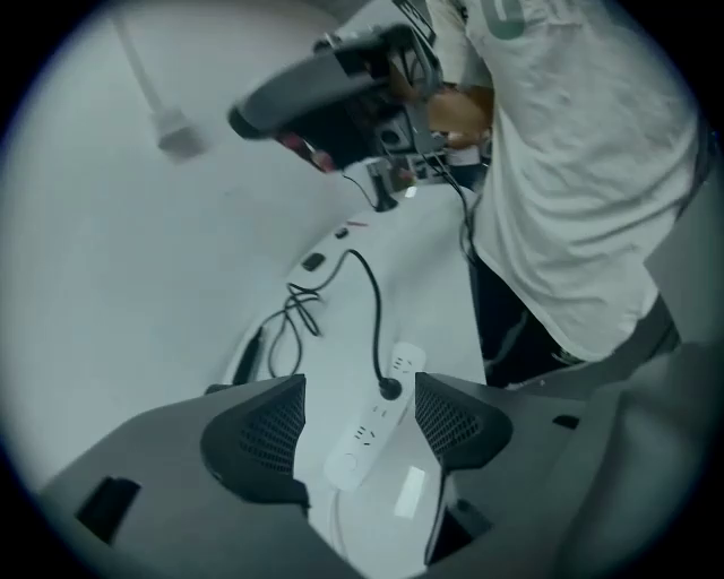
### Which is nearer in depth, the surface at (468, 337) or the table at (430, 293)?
The surface at (468, 337)

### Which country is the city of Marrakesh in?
Marrakesh is in Morocco.

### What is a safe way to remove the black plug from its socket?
Grip the plug, not the cord

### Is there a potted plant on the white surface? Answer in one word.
No

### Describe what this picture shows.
A gripper's two dark fingers point toward a white power strip with a black plug in it on a white table, while a person in a white shirt stands beside it near another dark device.

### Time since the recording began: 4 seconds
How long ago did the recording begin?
4 seconds

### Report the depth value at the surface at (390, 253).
About 40.2cm

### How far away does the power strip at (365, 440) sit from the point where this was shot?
About 18.2cm

